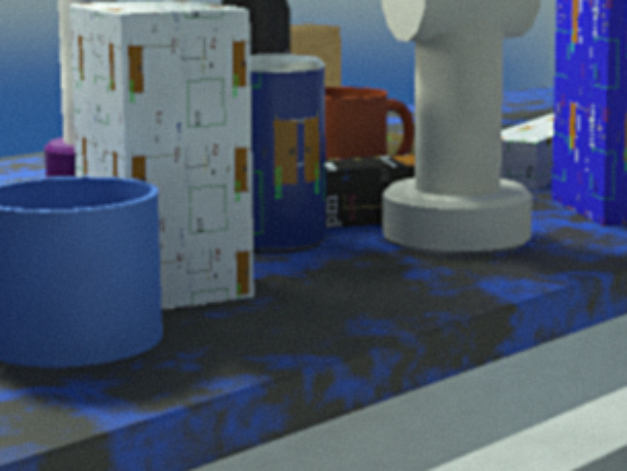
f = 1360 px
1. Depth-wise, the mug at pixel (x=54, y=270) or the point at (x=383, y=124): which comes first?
the mug at pixel (x=54, y=270)
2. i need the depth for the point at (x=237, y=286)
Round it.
77 cm
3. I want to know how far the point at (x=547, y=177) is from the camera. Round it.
109 cm
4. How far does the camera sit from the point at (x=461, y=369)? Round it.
73 cm
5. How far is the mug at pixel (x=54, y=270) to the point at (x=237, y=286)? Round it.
14 cm
